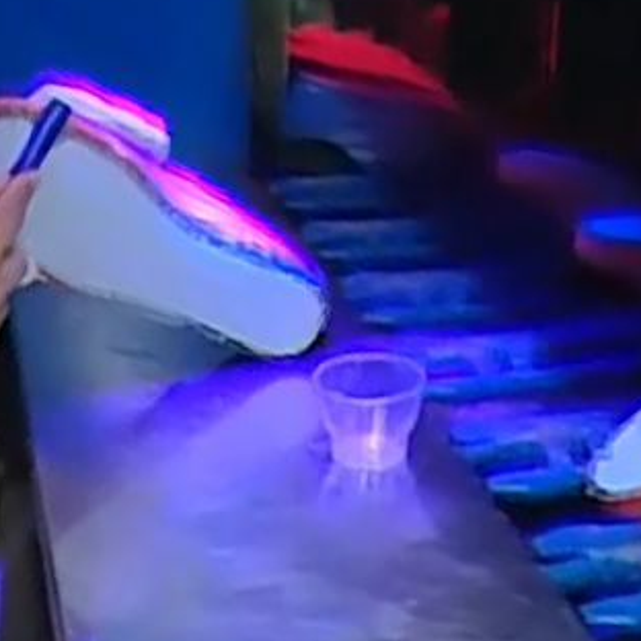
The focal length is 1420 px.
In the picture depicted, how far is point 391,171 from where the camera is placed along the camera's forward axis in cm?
142.4

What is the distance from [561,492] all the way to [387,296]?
0.313 metres

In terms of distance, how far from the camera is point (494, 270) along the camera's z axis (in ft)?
3.974

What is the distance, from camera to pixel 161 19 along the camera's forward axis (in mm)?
1422

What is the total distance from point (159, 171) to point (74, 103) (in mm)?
66

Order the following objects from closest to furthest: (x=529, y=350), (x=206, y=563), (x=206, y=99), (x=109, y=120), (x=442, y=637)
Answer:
1. (x=442, y=637)
2. (x=206, y=563)
3. (x=109, y=120)
4. (x=529, y=350)
5. (x=206, y=99)

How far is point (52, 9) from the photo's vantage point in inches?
59.20

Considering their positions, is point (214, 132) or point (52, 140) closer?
point (52, 140)

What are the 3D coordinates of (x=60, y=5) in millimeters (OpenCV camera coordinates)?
(-270, -329, 1497)

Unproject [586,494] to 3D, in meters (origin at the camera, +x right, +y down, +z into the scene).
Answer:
(0.163, 0.107, 0.868)

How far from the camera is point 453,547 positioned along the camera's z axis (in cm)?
76.1

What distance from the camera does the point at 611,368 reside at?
1032mm

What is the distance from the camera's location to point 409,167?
1.429 metres

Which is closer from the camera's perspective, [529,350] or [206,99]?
[529,350]

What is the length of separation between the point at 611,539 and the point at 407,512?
0.120 metres

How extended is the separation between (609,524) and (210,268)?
0.290 metres

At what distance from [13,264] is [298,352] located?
213 millimetres

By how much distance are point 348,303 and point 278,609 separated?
45.7cm

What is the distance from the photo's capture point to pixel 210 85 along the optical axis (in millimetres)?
1437

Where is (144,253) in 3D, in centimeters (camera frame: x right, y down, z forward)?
(-10.6, -4.1, 87.9)

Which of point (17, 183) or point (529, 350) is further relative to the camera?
point (529, 350)

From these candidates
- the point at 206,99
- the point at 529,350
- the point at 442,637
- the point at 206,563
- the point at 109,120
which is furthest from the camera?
the point at 206,99

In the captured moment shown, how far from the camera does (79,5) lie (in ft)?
4.871
